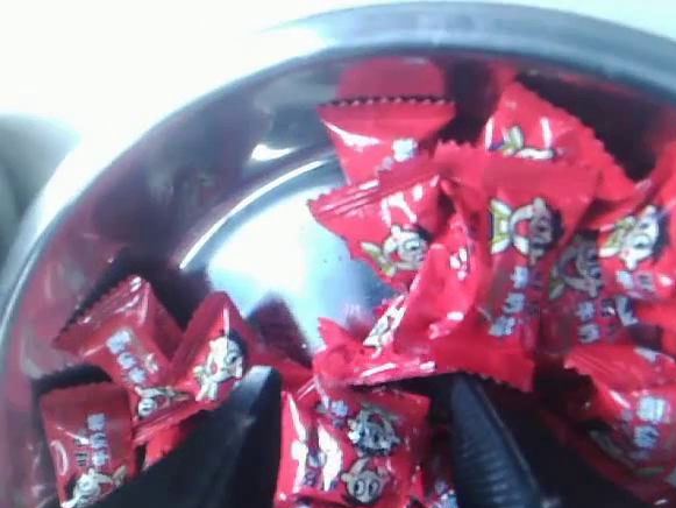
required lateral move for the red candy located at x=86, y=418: left
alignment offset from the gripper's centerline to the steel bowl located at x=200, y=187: 41 mm left; 38 mm up
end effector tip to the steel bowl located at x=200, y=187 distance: 68 mm
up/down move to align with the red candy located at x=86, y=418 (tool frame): 26 mm down
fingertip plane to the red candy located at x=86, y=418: 33 mm
